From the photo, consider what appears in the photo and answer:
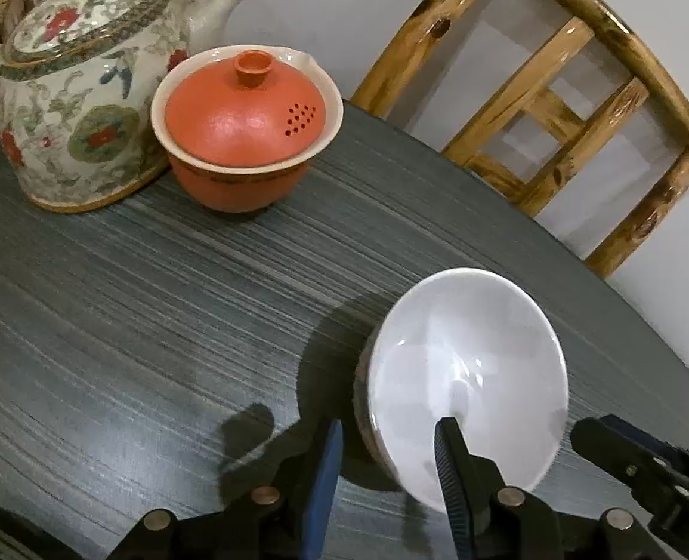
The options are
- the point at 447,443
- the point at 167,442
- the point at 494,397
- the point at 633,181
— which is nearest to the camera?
the point at 447,443

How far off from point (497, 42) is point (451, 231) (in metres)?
0.277

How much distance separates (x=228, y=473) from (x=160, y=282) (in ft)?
0.344

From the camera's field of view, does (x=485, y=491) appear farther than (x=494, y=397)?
No

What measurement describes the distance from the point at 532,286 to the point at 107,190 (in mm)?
301

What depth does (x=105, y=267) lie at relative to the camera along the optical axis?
0.172m

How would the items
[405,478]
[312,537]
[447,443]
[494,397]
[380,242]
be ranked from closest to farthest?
1. [312,537]
2. [447,443]
3. [405,478]
4. [494,397]
5. [380,242]

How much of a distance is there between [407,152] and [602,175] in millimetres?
322

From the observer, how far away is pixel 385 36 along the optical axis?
395 millimetres

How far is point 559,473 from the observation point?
0.216 m

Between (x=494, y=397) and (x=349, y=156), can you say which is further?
(x=349, y=156)

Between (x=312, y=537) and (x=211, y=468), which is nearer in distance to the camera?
(x=312, y=537)

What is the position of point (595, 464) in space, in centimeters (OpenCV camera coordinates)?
(11.4, 8.2, 12.3)

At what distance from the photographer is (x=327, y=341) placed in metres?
0.198

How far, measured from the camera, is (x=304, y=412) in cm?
18.1

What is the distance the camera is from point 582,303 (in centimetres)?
27.8

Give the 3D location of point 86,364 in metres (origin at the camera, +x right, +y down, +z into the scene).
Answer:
(-0.137, 0.038, 0.153)

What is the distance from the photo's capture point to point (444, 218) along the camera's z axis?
0.829ft

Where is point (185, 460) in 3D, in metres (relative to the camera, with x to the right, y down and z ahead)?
(-0.082, 0.086, 0.154)

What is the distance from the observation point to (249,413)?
17.3cm

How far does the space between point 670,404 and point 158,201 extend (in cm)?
55.2

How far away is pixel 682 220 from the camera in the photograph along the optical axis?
0.343 meters

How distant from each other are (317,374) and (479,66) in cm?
40.4
